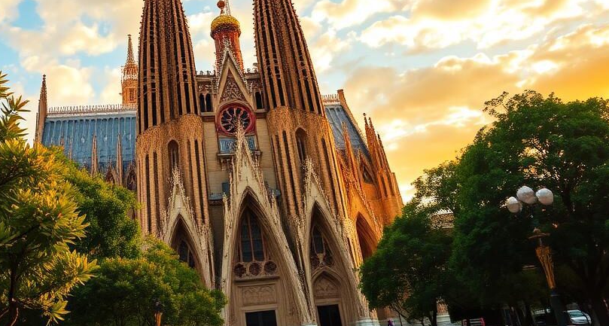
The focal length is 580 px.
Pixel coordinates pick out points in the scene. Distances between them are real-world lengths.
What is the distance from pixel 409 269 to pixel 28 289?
2071 cm

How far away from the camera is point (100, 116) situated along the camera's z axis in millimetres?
71719

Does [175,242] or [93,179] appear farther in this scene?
[175,242]

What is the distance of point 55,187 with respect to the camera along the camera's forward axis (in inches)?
436

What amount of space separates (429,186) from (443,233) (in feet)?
12.2

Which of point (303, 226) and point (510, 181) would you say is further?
point (303, 226)

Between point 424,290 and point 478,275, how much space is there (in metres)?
4.88

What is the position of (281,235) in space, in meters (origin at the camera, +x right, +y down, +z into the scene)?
(-1.97, 5.82, 47.48)

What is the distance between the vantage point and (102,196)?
25.0 m

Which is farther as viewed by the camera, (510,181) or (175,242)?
(175,242)

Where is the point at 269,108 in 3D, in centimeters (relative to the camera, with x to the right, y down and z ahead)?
(-334, -505, 5359)

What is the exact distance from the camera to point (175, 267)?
29.9m

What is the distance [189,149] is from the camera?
49716 millimetres

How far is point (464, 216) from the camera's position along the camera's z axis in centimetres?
2420

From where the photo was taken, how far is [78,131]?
69.0m

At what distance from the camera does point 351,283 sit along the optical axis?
4823 cm

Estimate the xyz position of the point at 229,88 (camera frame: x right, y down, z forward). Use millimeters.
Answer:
(-7182, -7141, 54795)

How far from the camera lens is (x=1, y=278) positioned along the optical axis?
1397 centimetres

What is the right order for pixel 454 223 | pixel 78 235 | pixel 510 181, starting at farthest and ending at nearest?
pixel 454 223 → pixel 510 181 → pixel 78 235

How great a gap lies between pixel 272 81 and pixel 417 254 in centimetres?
2805

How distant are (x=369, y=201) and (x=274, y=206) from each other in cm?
1642

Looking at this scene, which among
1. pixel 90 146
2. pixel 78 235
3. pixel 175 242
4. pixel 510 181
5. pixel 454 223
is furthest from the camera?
pixel 90 146

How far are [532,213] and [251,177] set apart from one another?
29.8 m
